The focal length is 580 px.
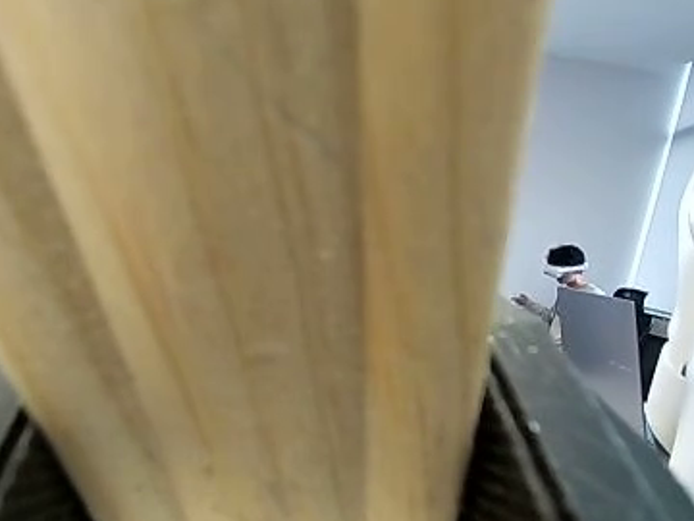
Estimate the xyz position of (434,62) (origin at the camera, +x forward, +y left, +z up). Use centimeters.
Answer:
(3.9, -0.6, 1.3)

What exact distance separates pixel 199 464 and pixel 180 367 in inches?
0.46

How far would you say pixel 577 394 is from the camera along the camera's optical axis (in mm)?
65

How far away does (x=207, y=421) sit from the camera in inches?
2.12

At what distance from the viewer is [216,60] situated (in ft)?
0.120

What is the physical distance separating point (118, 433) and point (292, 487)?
1.8 cm

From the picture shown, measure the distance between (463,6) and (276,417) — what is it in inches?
1.48

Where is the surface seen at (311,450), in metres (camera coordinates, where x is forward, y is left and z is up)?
(0.057, 0.004, -0.018)

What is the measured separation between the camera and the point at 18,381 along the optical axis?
5.2cm

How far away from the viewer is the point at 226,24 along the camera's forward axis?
0.117 feet

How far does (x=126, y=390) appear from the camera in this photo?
0.052m

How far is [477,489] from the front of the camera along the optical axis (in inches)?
2.59

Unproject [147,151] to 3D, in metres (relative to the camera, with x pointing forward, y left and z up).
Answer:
(0.039, 0.014, 0.008)

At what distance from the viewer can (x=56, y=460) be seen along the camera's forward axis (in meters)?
0.058

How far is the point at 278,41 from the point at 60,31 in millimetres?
13

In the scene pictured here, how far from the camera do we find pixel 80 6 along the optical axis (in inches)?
1.34
